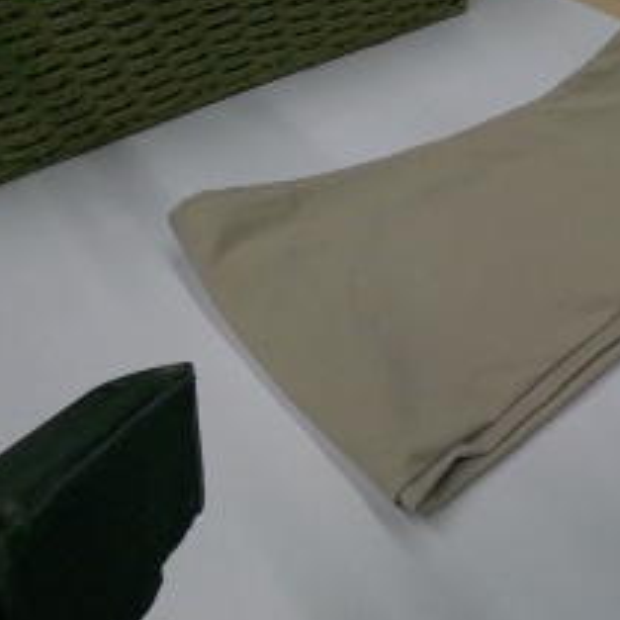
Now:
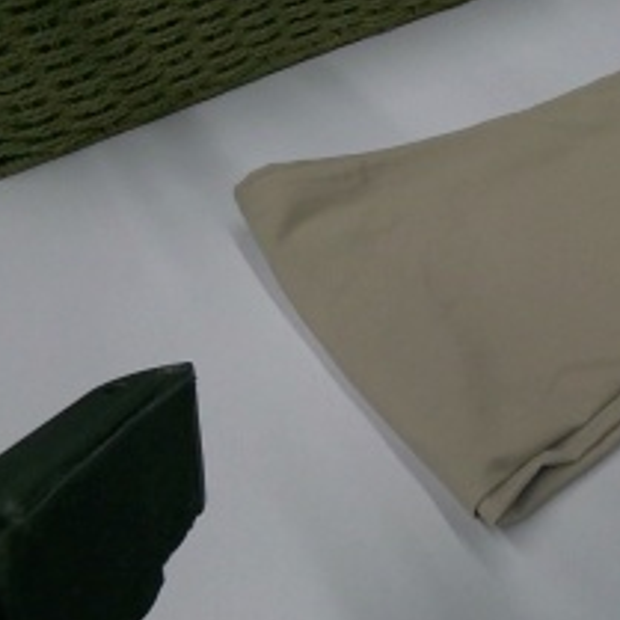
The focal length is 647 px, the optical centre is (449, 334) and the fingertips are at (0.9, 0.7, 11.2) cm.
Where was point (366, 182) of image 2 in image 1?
[296, 206]
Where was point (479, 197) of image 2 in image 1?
[401, 218]
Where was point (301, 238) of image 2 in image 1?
[233, 260]
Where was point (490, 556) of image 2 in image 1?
[413, 541]
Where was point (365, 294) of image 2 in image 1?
[295, 310]
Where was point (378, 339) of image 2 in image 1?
[307, 350]
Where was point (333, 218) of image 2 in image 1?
[265, 240]
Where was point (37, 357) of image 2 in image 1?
out of view
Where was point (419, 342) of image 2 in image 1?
[345, 351]
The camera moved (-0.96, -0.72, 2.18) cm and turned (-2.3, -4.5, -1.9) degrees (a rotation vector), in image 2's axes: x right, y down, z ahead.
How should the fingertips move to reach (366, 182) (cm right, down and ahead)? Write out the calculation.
Match in image 1: (296, 206)
Lens distortion: small
With the camera's turn undone = (296, 206) rotated by (2.3, 4.5, 1.9) degrees = (352, 177)
Disparity in x = 352 - 366 = -14 px
Pixels from centre = 352 - 449 = -97 px
Depth = (focal length * move right - pixels from centre * move ahead) / disparity = (647 * (-0.96) - (-97) * 2.18) / (-14) = (-621.12 - (-211.46)) / (-14) = -409.66 / (-14) = 29.3 cm
Right of the camera = (x - centre x) * depth / focal length = (366 - 449) * 29.3 / 647 = -3.8 cm
Down from the camera = (y - centre y) * depth / focal length = (182 - 334) * 29.3 / 647 = -6.9 cm
From the fingertips = (right, down, depth) - fingertips = (-3.8, -6.9, 29.3) - (0.9, 0.7, 11.2) = (-4.7, -7.6, 18.1) cm
Between the fingers? no
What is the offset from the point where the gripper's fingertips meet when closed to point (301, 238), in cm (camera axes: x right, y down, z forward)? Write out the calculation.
Match in image 1: (233, 260)
Lens distortion: small, but the point shifts too little to triangulate reliably
Depth by eye ≈ 27.5 cm
Right of the camera = (x - centre x) * depth / focal length = (301 - 449) * 27.5 / 647 = -6.3 cm
Down from the camera = (y - centre y) * depth / focal length = (238 - 334) * 27.5 / 647 = -4.1 cm
From the fingertips = (right, down, depth) - fingertips = (-6.3, -4.1, 27.5) - (0.9, 0.7, 11.2) = (-7.2, -4.8, 16.3) cm
Between the fingers? no
